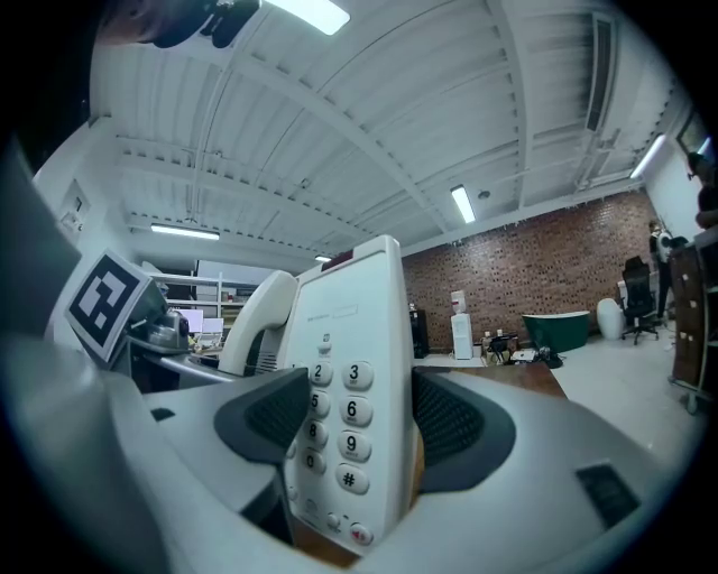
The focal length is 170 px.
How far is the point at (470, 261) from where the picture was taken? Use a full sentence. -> The point at (470, 261) sits 3066 millimetres from the camera.
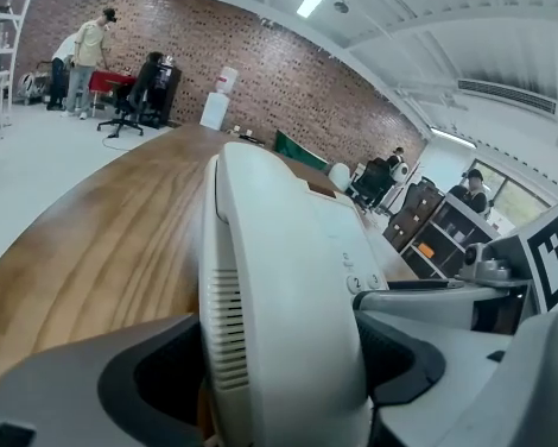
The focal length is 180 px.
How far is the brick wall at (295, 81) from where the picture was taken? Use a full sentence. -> The brick wall at (295, 81) sits 2647 millimetres from the camera.
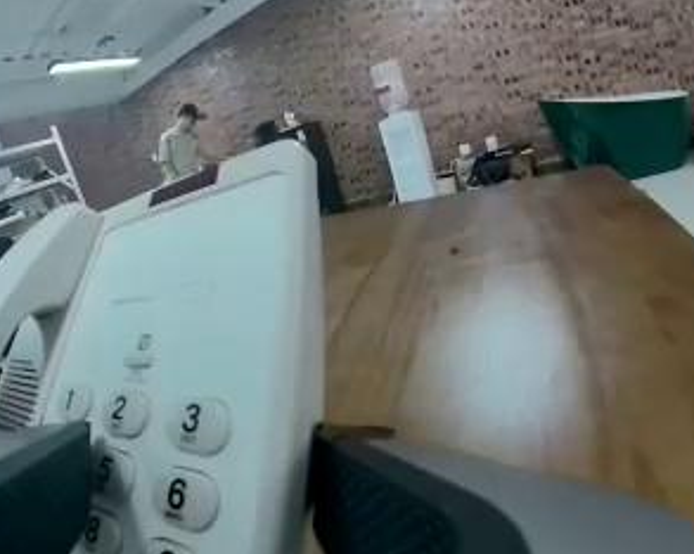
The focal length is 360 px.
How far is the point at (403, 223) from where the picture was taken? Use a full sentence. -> The point at (403, 223) sits 639 millimetres from the camera.
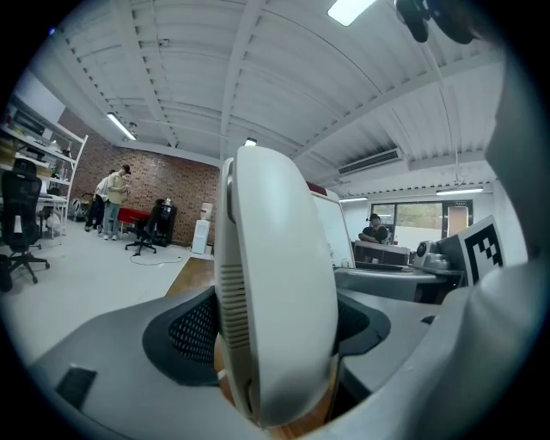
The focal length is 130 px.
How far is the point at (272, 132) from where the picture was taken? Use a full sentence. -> The point at (272, 132) sits 2250 millimetres from the camera.
